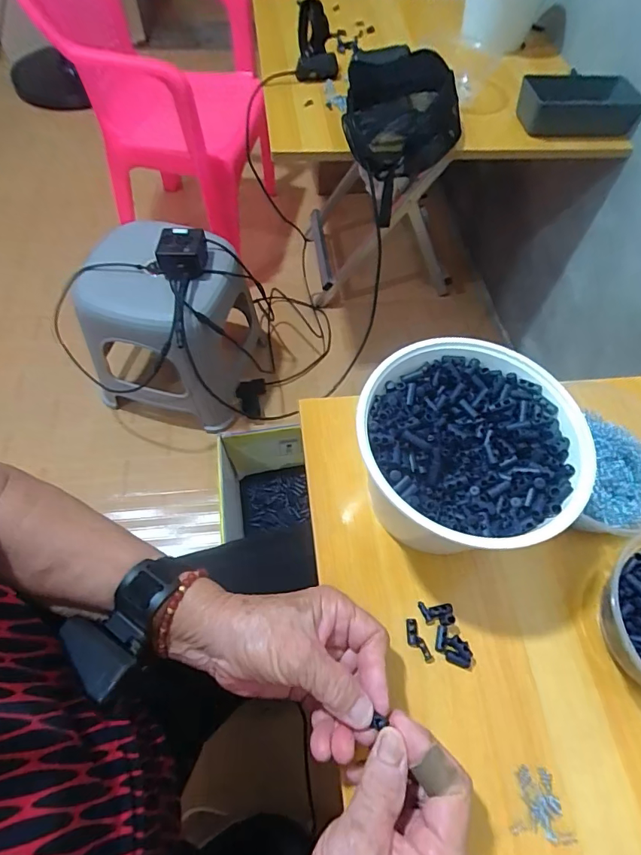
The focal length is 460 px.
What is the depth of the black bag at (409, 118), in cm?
73.1
